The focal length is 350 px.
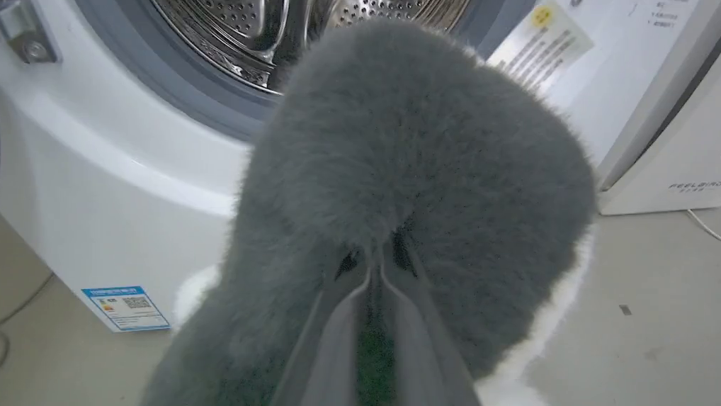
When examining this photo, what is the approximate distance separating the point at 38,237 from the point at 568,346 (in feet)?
2.316

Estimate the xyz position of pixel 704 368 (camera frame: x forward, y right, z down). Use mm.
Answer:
(503, 561, 271)

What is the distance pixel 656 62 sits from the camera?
0.287 metres

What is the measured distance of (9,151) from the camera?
28.6 centimetres

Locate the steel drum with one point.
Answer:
(237, 9)

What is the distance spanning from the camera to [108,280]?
0.415 meters

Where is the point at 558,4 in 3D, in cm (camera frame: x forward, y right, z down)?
(26.6, 15.9, -16.1)

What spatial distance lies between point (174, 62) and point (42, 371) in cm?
49.7

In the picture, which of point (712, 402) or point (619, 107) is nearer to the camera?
point (619, 107)

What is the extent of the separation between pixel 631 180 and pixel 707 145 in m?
0.139

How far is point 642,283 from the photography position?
621 mm

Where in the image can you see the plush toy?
(415,159)

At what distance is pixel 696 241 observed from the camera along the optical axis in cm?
69.6

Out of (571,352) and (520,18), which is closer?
(520,18)

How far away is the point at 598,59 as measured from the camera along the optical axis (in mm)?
285

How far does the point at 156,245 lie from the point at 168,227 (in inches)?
1.41

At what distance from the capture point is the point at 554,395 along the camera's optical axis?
1.555 feet

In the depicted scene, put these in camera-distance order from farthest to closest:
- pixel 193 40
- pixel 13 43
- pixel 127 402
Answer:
pixel 127 402
pixel 193 40
pixel 13 43

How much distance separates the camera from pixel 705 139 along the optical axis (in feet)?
1.887
